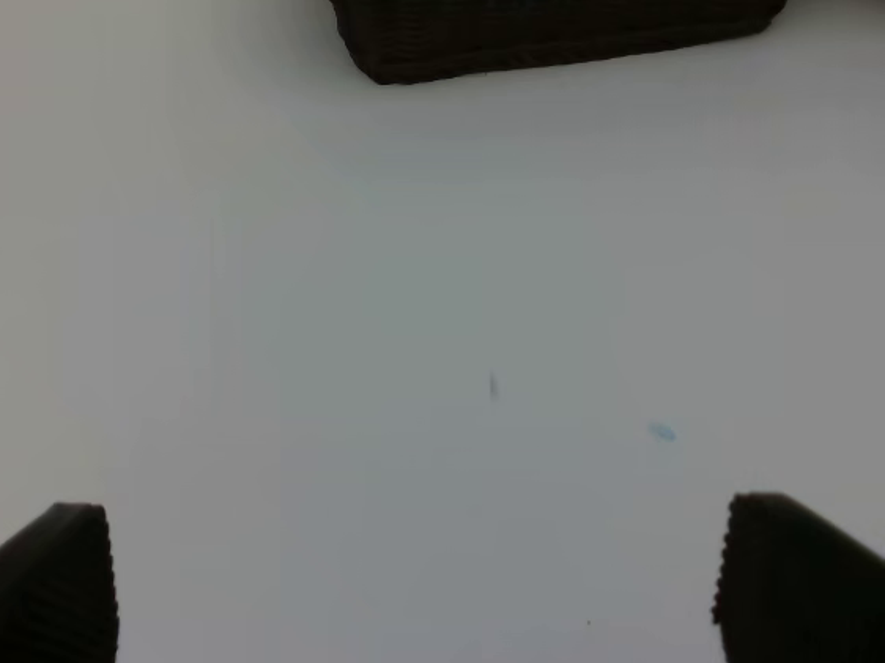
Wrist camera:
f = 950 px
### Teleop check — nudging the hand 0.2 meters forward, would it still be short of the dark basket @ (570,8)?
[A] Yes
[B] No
A

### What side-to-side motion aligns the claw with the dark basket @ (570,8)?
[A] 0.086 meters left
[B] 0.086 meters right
B

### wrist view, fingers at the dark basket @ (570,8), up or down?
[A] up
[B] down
A

